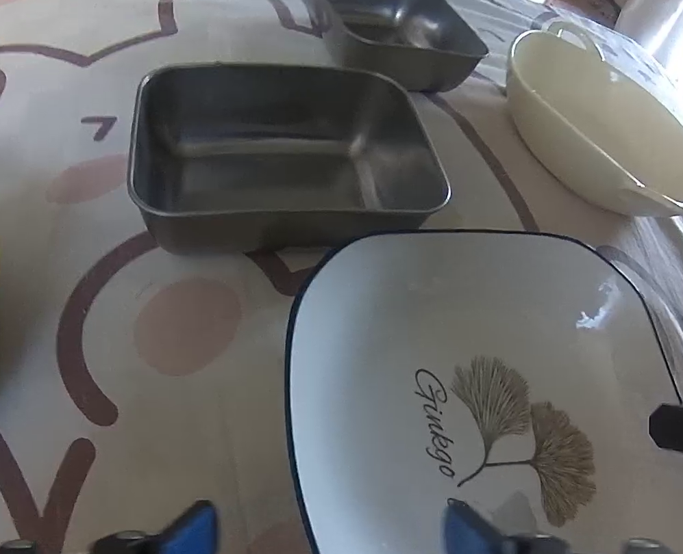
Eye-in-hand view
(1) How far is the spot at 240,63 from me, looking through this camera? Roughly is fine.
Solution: Roughly 0.24 meters.
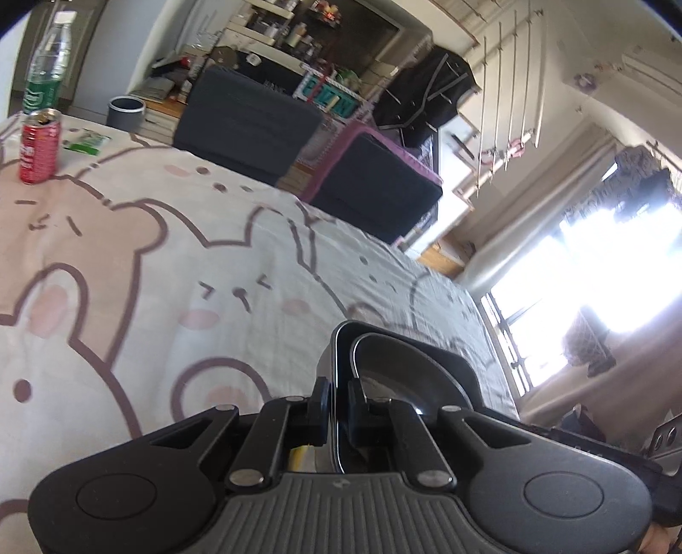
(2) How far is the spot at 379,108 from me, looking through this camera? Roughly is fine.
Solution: Roughly 1.65 meters.
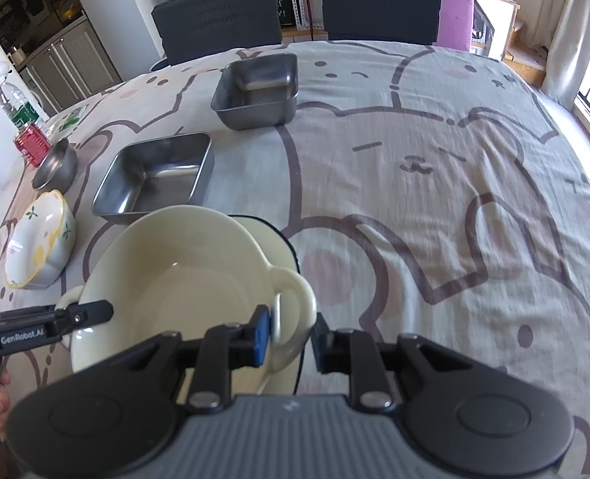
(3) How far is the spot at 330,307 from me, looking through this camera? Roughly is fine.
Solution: Roughly 0.23 meters.
